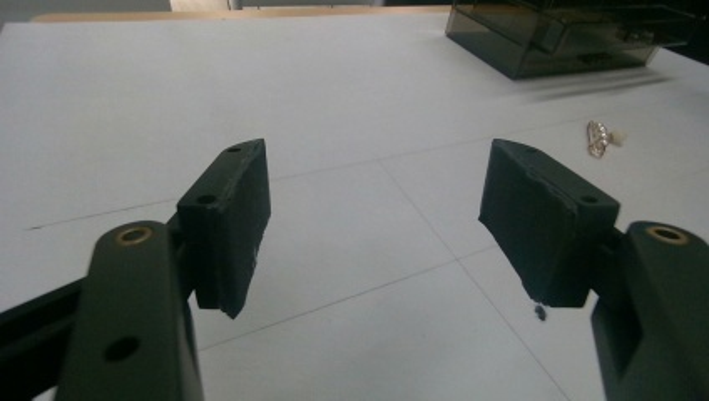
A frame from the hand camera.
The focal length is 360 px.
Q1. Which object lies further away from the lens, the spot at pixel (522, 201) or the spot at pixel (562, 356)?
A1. the spot at pixel (562, 356)

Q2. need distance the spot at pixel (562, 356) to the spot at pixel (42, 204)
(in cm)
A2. 27.1cm

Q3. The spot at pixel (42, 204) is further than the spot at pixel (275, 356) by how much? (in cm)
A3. 4.3cm

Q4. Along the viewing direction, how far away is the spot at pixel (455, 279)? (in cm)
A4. 18.8cm

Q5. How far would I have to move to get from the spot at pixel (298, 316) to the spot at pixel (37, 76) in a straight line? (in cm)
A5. 29.4cm

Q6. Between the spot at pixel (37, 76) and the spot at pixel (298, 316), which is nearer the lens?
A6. the spot at pixel (298, 316)

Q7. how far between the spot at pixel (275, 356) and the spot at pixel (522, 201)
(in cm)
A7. 11.3cm

